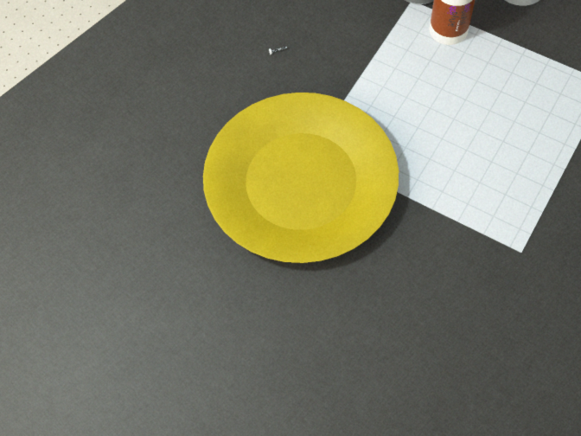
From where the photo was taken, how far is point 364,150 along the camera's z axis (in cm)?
101.9

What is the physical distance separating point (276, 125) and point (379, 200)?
0.531ft

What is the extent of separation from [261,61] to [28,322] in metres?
0.430

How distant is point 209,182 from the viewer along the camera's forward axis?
0.998 m

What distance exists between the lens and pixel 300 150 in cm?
103.1

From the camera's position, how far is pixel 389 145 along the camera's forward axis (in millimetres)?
1009

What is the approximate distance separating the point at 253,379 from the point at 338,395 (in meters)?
0.091

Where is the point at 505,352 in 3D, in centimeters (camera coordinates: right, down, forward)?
(22.9, 14.3, 91.2)

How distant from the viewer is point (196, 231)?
993 millimetres

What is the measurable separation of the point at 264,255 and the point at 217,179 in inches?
4.55

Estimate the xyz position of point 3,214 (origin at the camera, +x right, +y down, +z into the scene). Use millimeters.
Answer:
(-337, -5, 1013)

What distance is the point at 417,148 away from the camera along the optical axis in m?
1.030

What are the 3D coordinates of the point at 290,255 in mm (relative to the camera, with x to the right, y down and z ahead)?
(0, 42, 953)

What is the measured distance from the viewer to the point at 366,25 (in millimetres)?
1119

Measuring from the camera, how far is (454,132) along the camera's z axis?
3.405ft

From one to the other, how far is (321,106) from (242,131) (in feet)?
0.330

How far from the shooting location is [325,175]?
101.4 centimetres

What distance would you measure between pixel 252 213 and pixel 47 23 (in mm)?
1391

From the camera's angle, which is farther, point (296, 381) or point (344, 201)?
point (344, 201)
